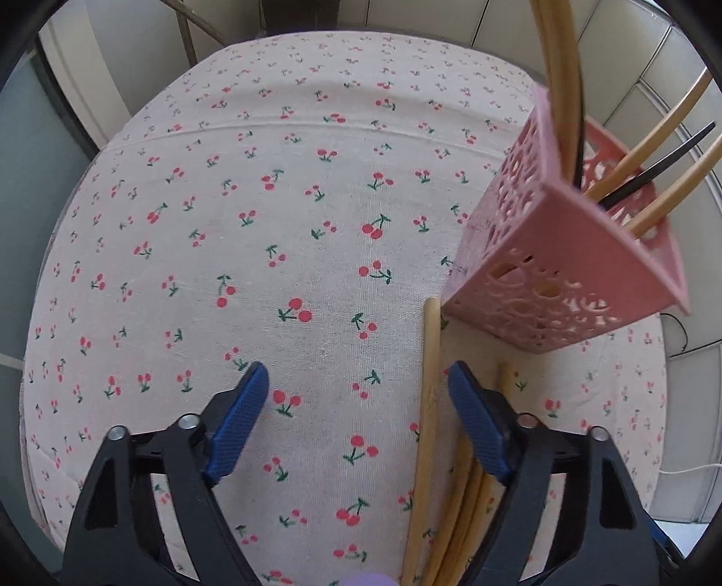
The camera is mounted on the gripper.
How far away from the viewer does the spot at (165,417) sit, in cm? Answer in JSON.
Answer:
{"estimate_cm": 11.1}
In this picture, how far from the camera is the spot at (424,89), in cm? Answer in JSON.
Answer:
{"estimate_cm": 20.4}
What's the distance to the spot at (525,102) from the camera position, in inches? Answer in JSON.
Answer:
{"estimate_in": 8.9}
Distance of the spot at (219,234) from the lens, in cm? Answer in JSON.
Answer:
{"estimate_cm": 14.7}
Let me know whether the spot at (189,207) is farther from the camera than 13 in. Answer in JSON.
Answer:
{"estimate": false}
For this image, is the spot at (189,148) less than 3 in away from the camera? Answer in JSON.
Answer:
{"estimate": false}
